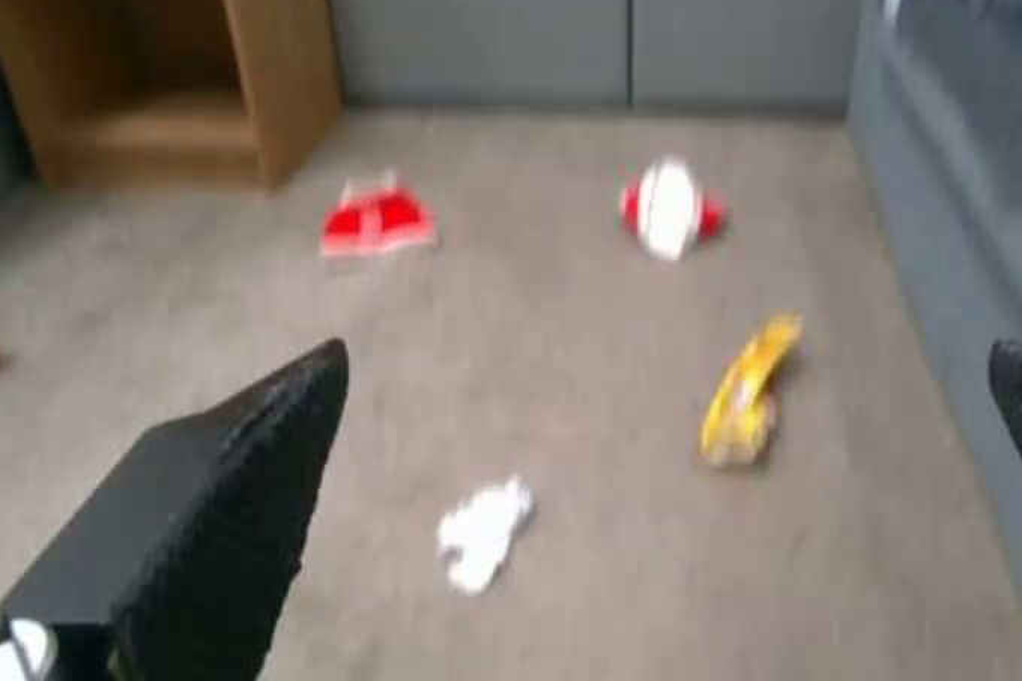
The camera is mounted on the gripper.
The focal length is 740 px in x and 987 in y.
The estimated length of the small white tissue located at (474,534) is 4.1 in.
